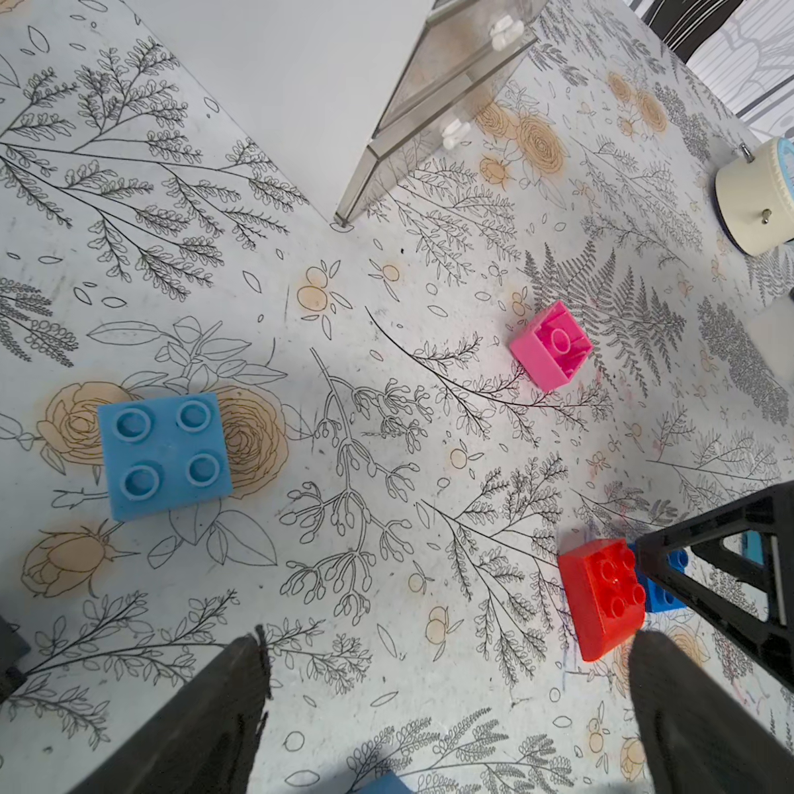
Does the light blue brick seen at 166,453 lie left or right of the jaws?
From what I can see, left.
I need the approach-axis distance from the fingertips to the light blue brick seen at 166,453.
5.2cm forward.
